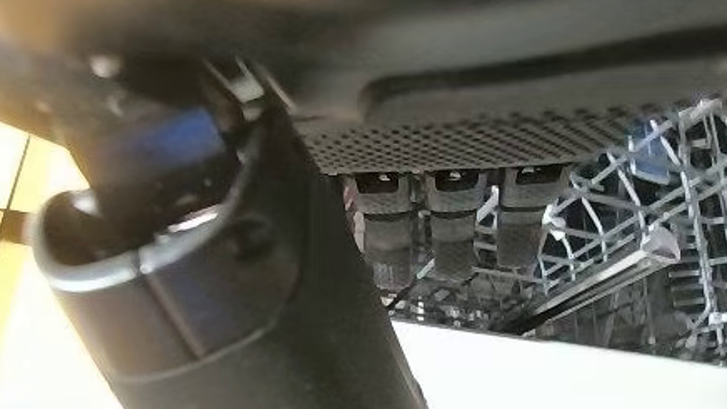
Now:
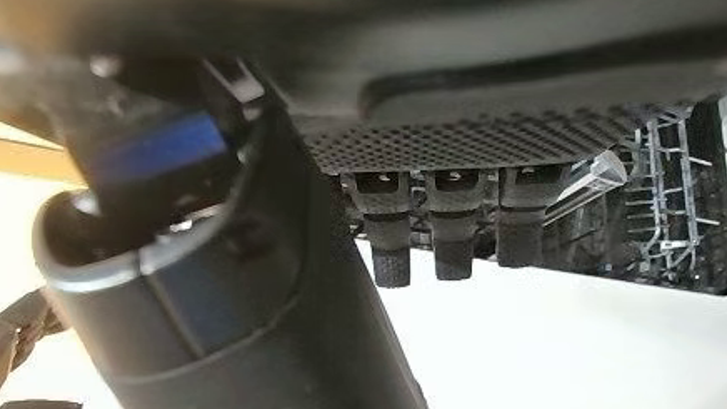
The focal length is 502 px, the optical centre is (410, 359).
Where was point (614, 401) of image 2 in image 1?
out of view
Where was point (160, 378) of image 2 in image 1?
on the gripper
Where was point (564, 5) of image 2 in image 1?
on the gripper
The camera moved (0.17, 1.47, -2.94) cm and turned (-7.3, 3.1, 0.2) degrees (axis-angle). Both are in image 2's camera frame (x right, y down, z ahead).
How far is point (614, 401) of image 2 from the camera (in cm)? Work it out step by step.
Match in image 1: out of view, so can't triangulate
Depth ≈ 44.6 cm
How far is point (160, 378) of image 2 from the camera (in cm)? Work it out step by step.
Match in image 1: it moves with the camera, so can't triangulate
Depth ≈ 5.5 cm
